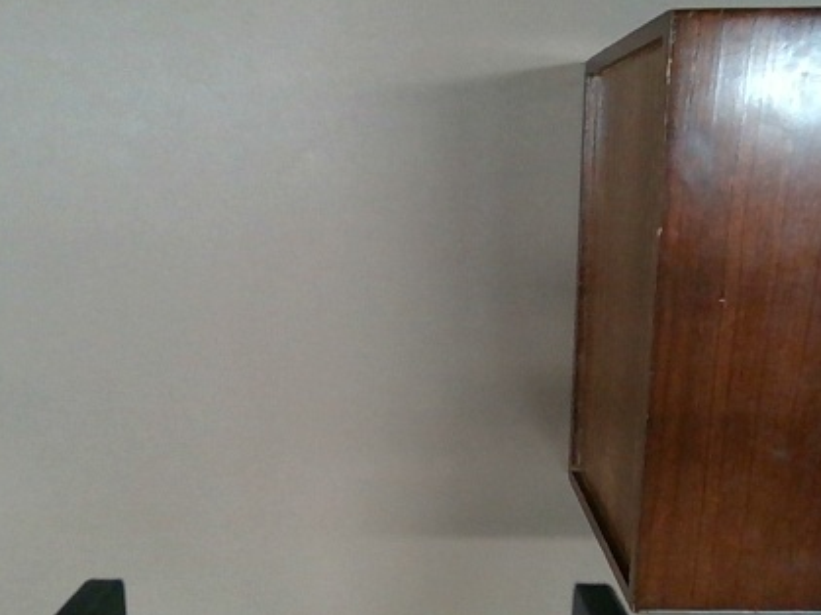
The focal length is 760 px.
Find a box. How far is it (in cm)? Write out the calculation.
Position in the image: (820, 312)
Edges: (792, 10), (792, 610)
Size in pixels = 610 − 10 = 600 px
Actual size ≈ 33.8 cm
Distance from the camera = focal length × actual size / size in pixels = 760 × 33.8 / 600 = 42.8 cm
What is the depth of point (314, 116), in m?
0.607
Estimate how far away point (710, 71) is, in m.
0.391
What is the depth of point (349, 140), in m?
0.610
